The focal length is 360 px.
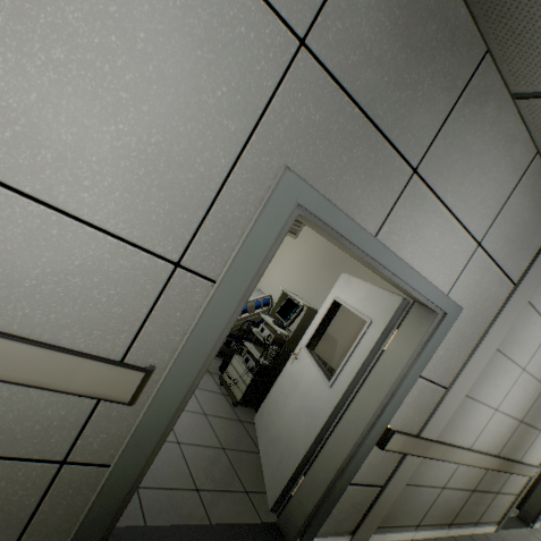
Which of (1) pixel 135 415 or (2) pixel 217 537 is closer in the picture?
(1) pixel 135 415

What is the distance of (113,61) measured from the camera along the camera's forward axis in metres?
1.16

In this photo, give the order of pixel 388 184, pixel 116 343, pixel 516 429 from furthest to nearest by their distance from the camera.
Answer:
pixel 516 429, pixel 388 184, pixel 116 343

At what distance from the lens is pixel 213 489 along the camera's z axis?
281 cm

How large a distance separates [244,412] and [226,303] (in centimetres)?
315

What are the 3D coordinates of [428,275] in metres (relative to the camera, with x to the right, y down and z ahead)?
(1.01, 0.03, 2.37)

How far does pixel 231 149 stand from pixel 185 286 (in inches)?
23.4

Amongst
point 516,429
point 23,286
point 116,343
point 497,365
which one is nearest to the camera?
point 23,286

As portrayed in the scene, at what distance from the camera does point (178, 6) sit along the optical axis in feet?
3.93

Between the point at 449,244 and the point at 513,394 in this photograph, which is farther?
the point at 513,394

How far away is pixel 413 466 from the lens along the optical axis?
3.17m

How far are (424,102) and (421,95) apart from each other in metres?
0.04

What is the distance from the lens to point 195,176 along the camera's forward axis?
1407mm

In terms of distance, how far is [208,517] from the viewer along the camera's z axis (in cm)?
251

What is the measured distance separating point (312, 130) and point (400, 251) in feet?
3.10

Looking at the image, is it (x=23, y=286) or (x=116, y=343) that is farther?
(x=116, y=343)

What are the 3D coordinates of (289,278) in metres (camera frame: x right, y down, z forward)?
(0.29, 0.13, 5.73)

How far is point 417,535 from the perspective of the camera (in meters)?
3.82

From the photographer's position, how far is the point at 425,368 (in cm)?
275

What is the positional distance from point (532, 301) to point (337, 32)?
293 centimetres

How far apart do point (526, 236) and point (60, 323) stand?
313 centimetres

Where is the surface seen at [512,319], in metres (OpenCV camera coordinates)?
(2.03, 0.42, 3.11)

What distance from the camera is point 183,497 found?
2.55 metres
